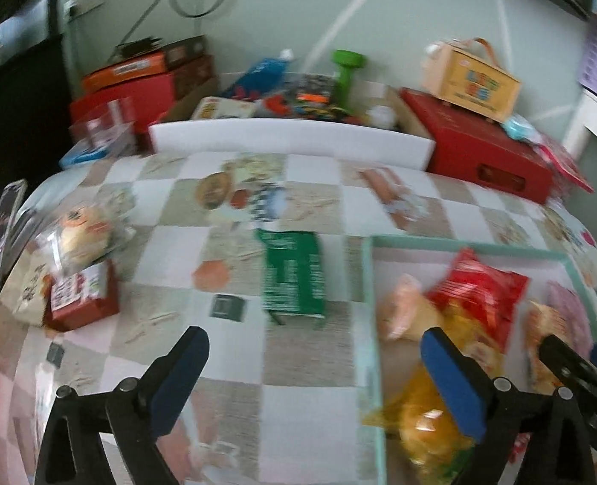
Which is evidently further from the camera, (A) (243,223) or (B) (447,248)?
(A) (243,223)

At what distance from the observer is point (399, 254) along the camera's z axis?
0.212 meters

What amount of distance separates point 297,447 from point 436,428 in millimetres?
84

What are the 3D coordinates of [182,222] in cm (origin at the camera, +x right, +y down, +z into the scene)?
(-11.2, -2.1, 23.7)

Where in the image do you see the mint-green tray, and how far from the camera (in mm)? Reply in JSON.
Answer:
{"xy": [376, 389], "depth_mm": 127}

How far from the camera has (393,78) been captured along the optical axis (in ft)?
1.660

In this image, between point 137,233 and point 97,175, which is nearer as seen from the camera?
point 137,233

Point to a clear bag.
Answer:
[79,235]

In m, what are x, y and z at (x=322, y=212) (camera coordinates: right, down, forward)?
(0.023, -0.029, 0.252)

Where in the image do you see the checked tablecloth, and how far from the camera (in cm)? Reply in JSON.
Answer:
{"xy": [306, 410], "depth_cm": 14.1}

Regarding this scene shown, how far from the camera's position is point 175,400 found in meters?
0.070

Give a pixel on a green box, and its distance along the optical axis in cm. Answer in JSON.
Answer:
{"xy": [293, 278], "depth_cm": 17.6}

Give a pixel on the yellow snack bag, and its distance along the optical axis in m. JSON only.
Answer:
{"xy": [424, 422], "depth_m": 0.092}

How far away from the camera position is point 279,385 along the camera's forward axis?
151 millimetres

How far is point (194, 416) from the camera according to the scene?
5.15 inches

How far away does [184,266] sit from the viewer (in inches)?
8.09

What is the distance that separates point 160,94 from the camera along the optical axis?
14.91 inches

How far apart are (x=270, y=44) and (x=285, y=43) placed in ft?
0.115

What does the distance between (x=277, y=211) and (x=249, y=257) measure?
5.8cm

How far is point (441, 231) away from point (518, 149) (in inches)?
14.66

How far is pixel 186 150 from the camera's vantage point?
0.340m
